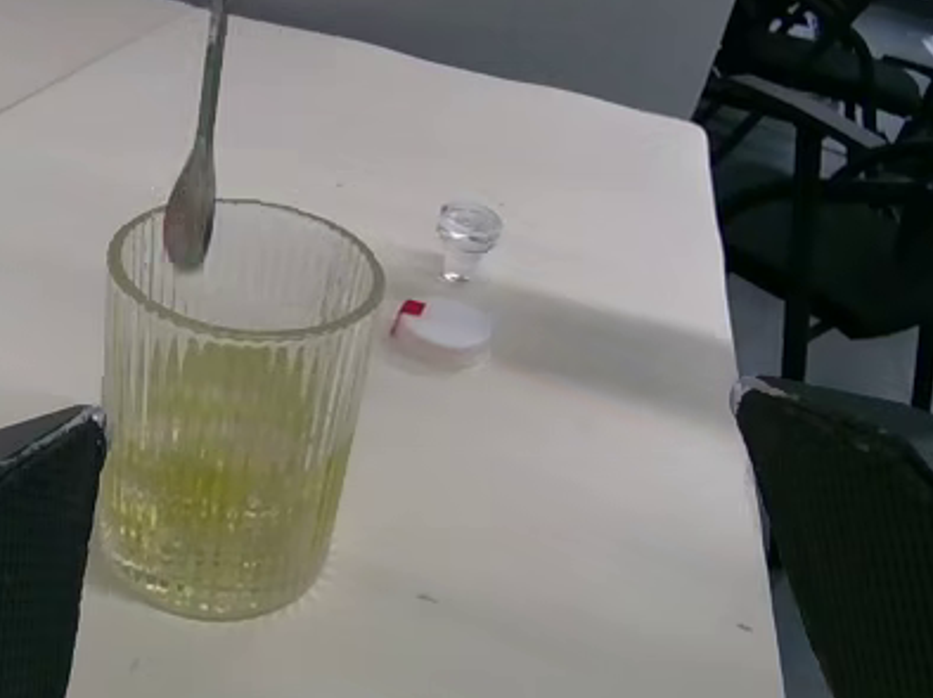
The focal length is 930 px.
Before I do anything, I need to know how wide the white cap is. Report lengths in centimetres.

4.2 cm

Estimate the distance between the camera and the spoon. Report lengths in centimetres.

24.8 cm

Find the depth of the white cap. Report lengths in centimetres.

38.8 cm

